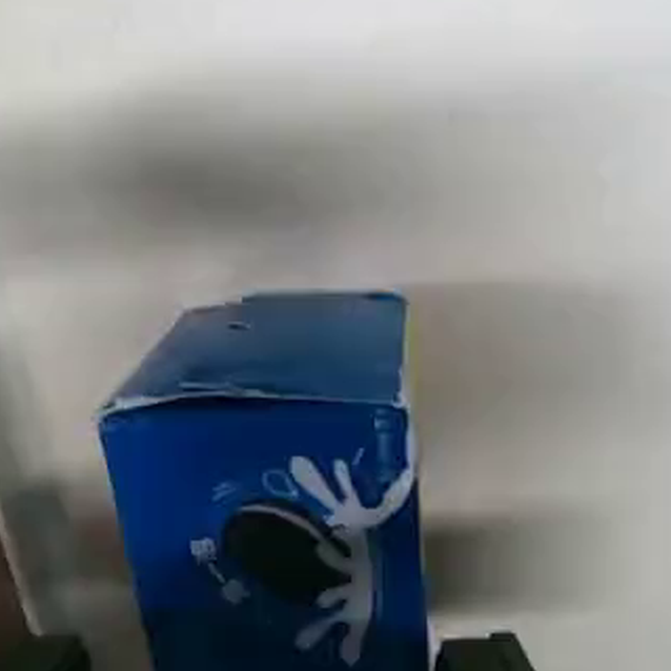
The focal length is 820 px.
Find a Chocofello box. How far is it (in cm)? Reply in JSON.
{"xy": [259, 442], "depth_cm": 12.4}
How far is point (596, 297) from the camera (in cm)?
17.6
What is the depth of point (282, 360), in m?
0.14
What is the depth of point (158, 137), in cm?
17.6
